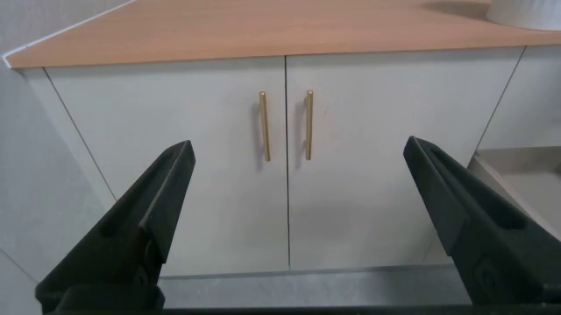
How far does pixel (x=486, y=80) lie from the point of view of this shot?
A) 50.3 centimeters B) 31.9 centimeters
A)
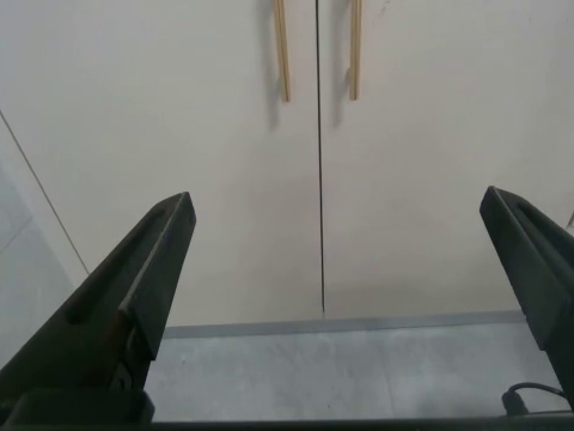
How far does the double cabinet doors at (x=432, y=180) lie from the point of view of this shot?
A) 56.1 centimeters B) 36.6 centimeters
A)
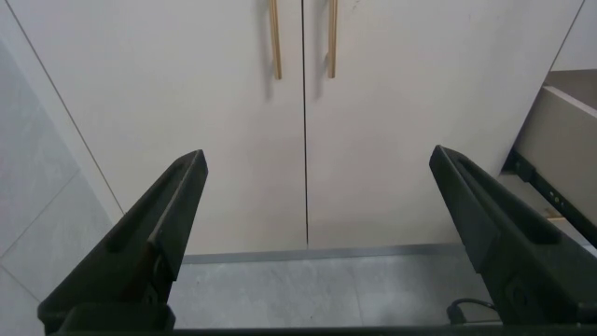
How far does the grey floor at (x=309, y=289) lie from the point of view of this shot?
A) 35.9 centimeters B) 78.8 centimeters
B)
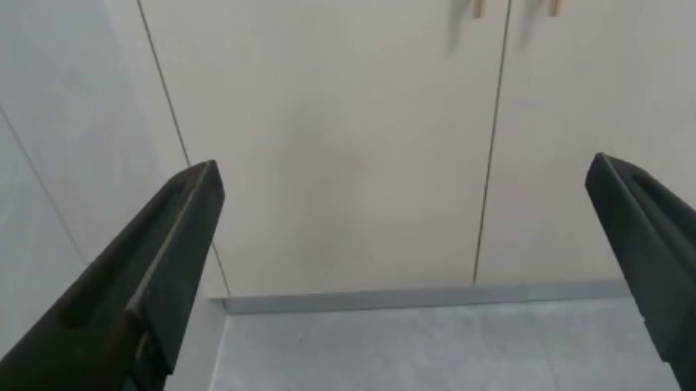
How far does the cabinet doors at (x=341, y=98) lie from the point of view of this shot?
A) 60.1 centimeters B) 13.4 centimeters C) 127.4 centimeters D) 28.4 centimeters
A)
